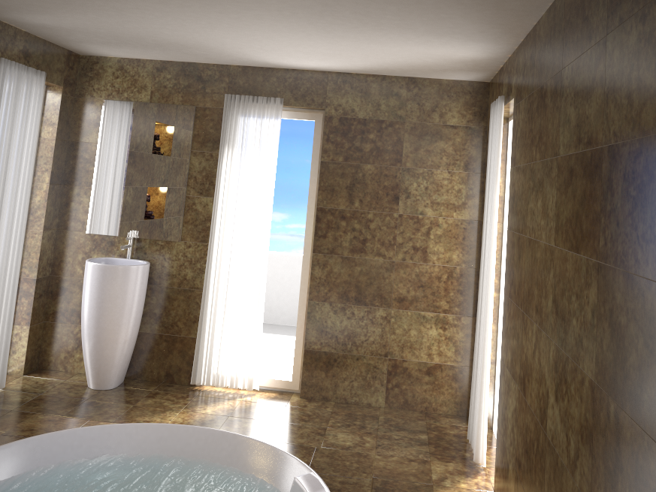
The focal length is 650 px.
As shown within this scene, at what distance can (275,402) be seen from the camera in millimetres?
5082

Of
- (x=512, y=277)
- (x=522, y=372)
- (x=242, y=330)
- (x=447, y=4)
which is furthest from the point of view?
(x=242, y=330)

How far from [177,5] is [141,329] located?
2799 millimetres

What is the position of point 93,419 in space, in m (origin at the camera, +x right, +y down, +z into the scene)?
(-1.49, 1.07, 4.51)

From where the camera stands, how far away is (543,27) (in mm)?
2930

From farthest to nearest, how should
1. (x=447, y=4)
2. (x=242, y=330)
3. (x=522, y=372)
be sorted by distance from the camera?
(x=242, y=330)
(x=522, y=372)
(x=447, y=4)

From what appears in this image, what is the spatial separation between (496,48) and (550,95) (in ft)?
3.66

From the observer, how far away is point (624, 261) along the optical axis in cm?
180

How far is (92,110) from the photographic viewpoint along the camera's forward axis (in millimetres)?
5247

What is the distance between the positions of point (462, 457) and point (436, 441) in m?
0.27

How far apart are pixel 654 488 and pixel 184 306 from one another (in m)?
4.12

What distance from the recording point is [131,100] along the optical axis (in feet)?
17.1

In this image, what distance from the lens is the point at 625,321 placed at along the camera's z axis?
5.88 ft

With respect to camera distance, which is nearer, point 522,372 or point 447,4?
point 447,4

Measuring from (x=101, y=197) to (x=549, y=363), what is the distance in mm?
3846

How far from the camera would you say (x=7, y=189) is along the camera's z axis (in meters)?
4.54

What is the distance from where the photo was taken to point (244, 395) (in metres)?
5.19

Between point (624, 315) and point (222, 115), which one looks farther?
point (222, 115)

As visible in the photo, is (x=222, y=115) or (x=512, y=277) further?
(x=222, y=115)

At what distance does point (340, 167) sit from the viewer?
16.6ft

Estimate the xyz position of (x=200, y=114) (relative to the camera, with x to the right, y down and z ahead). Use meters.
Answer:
(-1.03, -1.04, 5.15)

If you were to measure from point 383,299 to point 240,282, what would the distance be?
1105 millimetres

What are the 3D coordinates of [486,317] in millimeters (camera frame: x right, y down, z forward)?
(978, 428, 4150)
